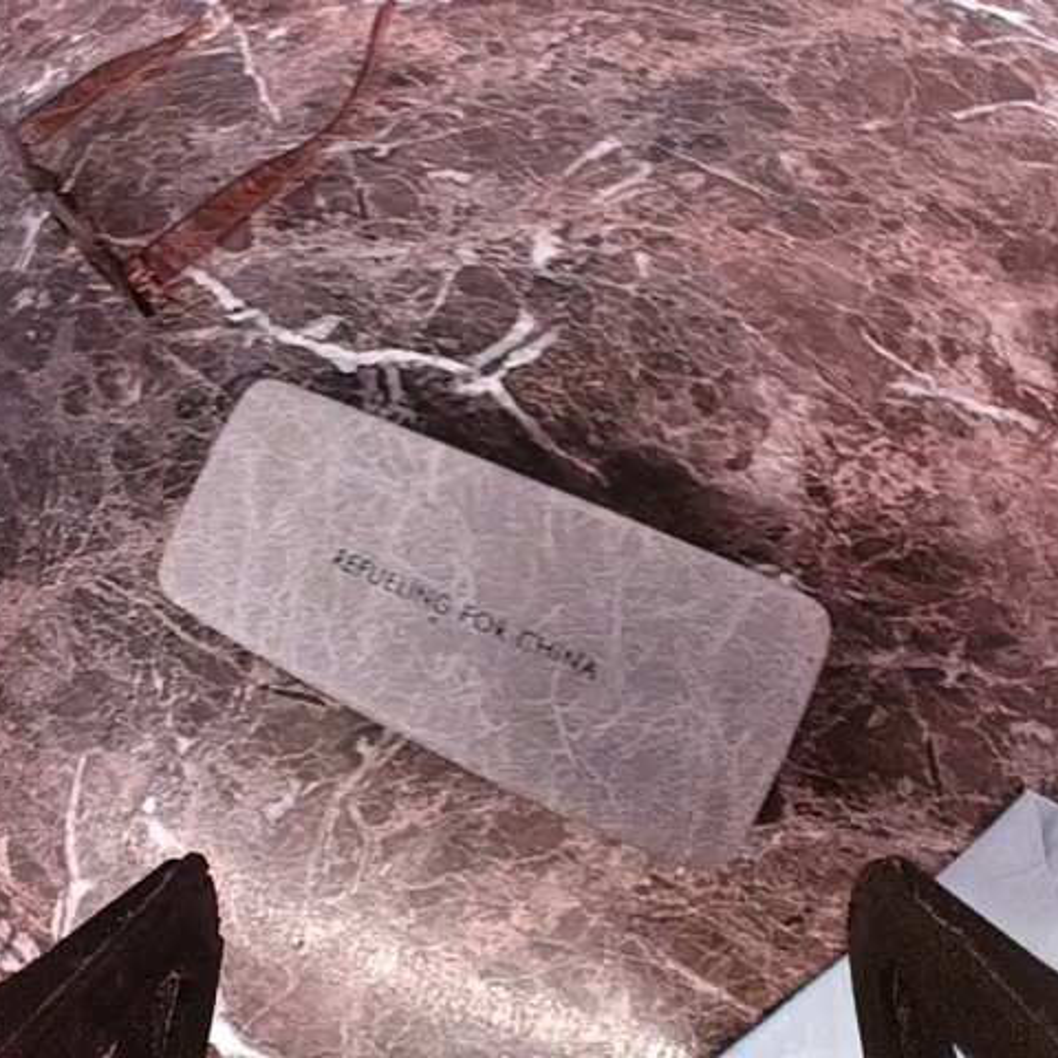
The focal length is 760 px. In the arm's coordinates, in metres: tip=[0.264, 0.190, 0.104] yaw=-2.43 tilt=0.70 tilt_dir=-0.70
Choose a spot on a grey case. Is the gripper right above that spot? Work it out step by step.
Grey case: pixel (618, 673)
Going straight down, the gripper lands at: (584, 820)
Offset right in the image ≈ 0.011 m
Offset up in the image ≈ 0.037 m
Image right, in the arm's axes = (cos(yaw), sin(yaw)) = (cos(-2.43), sin(-2.43)) = (-0.757, -0.653)
Image up, in the arm's axes = (-sin(yaw), cos(yaw)) = (0.653, -0.757)
Move = offset right · image right + offset up · image up = 0.011 · (-0.757, -0.653) + 0.037 · (0.653, -0.757) = (0.016, -0.035) m
Goal = tip + move = (0.264, 0.190) + (0.016, -0.035) = (0.280, 0.155) m
Length of the move = √(0.016² + (-0.035)²) = 0.038 m
Lined up (within 0.02 m)? 0.038 ≥ 0.02, so no
